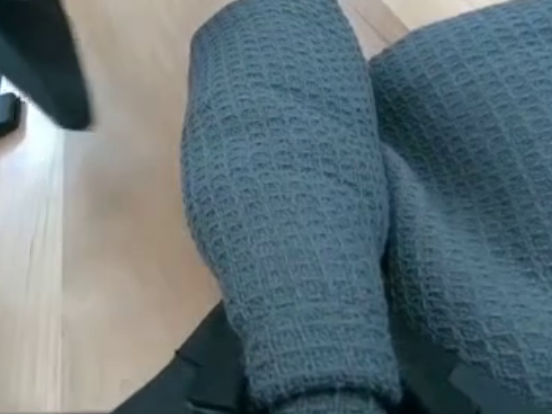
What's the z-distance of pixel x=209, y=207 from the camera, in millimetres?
Estimated at 91 millimetres.
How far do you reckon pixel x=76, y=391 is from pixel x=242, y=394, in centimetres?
10.6 centimetres or so.
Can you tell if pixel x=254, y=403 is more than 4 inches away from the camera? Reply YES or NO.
NO
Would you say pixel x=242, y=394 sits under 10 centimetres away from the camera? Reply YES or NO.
YES
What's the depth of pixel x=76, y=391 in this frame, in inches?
Its depth is about 5.9 inches.
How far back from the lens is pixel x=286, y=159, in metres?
Roughly 0.094 metres from the viewpoint.
